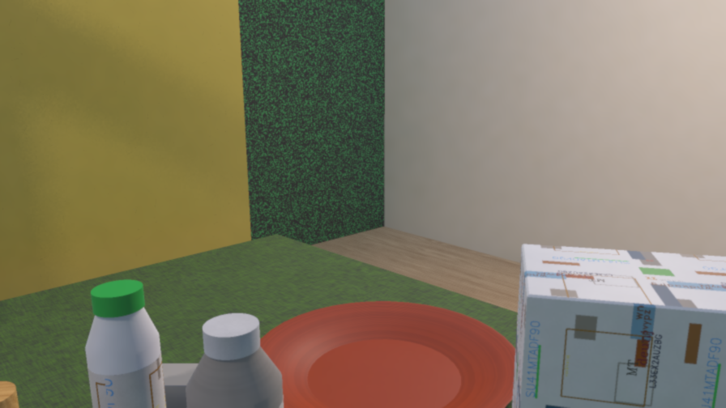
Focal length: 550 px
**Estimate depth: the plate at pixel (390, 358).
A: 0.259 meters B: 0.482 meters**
B

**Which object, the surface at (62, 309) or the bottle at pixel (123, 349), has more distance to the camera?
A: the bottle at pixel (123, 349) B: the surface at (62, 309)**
B

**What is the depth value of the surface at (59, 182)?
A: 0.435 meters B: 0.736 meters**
B

